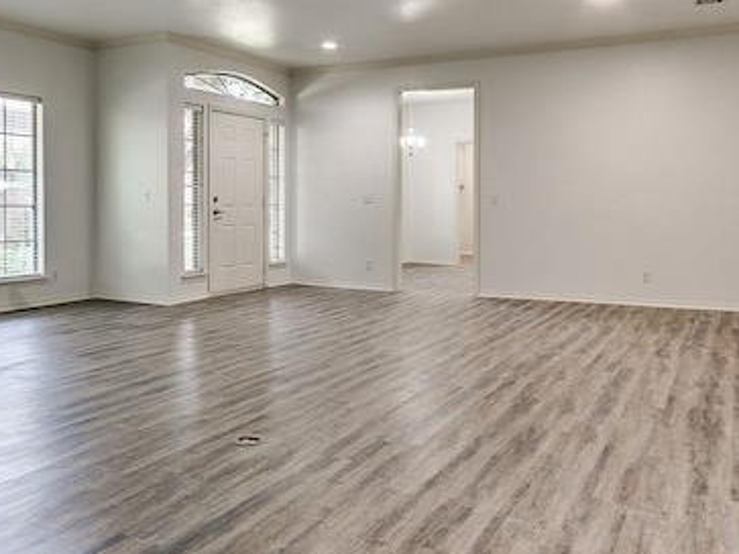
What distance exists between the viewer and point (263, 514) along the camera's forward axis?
95.1 inches

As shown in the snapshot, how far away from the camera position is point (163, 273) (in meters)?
6.94

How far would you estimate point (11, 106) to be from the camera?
6629mm

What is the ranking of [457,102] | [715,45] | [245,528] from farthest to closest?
[457,102]
[715,45]
[245,528]

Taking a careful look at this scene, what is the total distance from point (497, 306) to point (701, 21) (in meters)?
3.37

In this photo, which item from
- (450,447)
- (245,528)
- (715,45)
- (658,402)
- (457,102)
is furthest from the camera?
(457,102)

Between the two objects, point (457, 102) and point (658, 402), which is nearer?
point (658, 402)

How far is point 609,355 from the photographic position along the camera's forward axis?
178 inches

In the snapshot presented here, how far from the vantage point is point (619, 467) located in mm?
2678

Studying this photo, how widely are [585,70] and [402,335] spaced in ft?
11.5

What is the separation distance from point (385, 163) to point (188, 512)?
5860 millimetres

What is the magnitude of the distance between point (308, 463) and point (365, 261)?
5.40 meters

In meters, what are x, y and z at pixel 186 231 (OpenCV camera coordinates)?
(-1.93, -0.52, 7.23)

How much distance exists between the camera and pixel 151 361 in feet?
15.2

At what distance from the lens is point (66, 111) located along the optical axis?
7.02 metres

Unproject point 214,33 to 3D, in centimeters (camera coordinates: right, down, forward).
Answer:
(-155, -248, 662)

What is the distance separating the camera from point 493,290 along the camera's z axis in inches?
286

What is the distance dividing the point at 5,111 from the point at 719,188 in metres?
6.96

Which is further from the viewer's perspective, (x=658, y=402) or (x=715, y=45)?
(x=715, y=45)

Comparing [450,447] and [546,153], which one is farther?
[546,153]

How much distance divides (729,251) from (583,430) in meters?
3.95

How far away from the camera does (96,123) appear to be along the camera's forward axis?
7282 millimetres

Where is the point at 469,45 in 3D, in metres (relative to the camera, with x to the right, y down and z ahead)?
(1.09, -2.51, 6.83)
